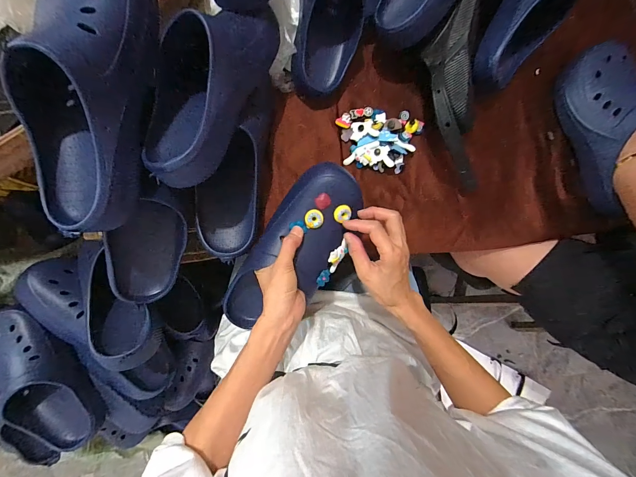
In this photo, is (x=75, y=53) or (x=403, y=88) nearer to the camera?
(x=75, y=53)

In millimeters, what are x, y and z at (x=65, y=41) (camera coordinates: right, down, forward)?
(-209, -164, 246)

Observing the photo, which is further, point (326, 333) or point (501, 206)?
point (501, 206)

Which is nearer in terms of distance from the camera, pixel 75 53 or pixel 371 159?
pixel 75 53

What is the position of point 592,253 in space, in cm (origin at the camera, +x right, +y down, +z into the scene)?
(50.4, 2.7, 54.4)

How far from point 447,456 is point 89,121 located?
40.8 cm

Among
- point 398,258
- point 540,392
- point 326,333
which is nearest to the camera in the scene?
point 398,258

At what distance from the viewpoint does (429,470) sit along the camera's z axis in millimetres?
203

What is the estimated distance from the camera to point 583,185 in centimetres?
53.8

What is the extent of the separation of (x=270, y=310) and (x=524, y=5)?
594mm

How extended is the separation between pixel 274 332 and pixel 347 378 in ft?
0.33

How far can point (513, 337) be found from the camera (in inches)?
46.29

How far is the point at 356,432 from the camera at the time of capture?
257mm

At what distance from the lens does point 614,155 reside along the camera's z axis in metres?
0.49

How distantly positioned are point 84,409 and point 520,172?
872mm

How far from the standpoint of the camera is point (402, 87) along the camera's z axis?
0.54 metres

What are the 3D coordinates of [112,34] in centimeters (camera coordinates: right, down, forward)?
(-18.7, -18.7, 27.1)

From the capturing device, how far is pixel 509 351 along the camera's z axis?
118.3 cm

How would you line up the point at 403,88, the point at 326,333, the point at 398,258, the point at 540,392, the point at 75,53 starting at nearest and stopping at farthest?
1. the point at 75,53
2. the point at 398,258
3. the point at 326,333
4. the point at 403,88
5. the point at 540,392

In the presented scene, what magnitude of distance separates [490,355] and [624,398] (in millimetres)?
571

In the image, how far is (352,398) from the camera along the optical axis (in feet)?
1.01

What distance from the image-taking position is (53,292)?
49.6cm

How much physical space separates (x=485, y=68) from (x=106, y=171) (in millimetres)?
554
